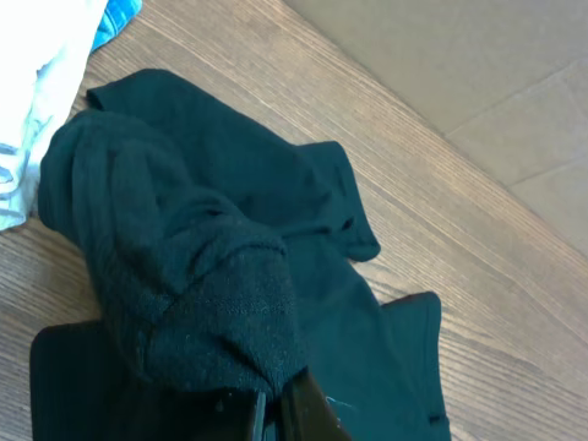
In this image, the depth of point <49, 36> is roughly 23 cm.
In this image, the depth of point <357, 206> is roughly 42 cm.
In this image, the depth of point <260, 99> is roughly 42 cm.
